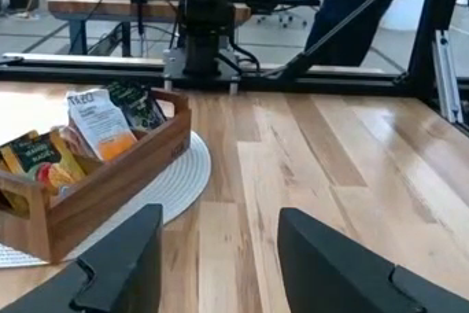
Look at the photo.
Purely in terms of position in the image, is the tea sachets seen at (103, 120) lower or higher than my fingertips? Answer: The tea sachets seen at (103, 120) is higher in the image.
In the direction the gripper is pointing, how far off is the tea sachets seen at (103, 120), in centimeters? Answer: It's 31.2 cm.
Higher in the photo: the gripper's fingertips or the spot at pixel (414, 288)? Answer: In the photo, the gripper's fingertips appear higher than the spot at pixel (414, 288).
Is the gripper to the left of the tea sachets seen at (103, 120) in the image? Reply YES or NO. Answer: NO
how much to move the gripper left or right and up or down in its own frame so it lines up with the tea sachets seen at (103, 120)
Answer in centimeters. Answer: It's 9.3 cm to the left and 6.1 cm down in the gripper's frame.
